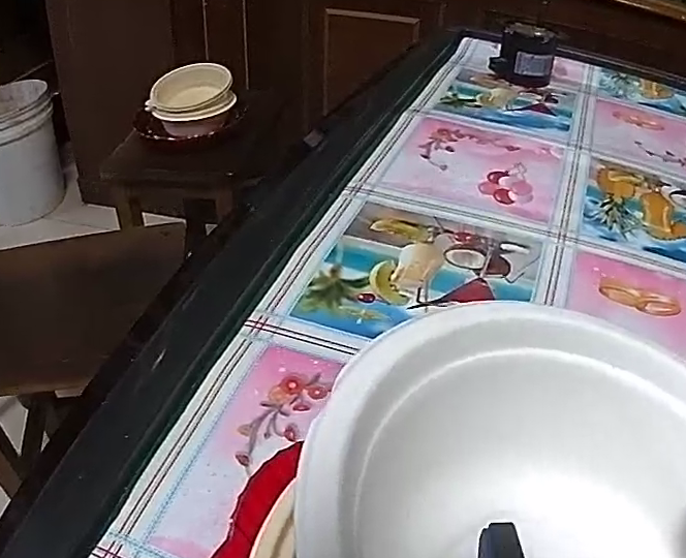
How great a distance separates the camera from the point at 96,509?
0.249 meters

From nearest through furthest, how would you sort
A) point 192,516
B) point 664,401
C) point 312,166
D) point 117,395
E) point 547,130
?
point 664,401 → point 192,516 → point 117,395 → point 312,166 → point 547,130

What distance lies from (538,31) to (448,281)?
0.382 metres

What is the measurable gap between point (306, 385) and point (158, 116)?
2.874 ft

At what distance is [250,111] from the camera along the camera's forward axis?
3.758 ft

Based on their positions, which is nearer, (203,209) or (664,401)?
(664,401)

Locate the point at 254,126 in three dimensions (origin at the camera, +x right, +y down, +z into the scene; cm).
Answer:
(-16.0, -27.3, 111.3)

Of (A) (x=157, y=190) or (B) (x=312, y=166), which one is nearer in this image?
(B) (x=312, y=166)

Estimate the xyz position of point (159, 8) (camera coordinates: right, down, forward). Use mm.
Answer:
(-443, -648, 1380)

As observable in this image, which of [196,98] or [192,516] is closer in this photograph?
[192,516]

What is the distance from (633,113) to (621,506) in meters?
0.556

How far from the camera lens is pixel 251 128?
3.626ft

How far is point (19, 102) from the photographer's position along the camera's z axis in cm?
167.6

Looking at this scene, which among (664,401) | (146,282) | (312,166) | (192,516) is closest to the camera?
(664,401)

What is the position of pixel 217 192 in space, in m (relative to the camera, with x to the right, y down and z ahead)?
(-0.206, -0.144, 1.031)

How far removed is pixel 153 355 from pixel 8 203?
5.641 ft

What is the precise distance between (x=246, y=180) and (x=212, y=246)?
66.0 centimetres

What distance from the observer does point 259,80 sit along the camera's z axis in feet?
5.246

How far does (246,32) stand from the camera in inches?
58.89

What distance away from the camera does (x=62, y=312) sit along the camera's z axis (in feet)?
2.548

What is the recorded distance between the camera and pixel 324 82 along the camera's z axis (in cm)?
154.7

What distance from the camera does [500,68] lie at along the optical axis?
0.629m

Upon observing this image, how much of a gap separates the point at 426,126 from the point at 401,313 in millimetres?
241
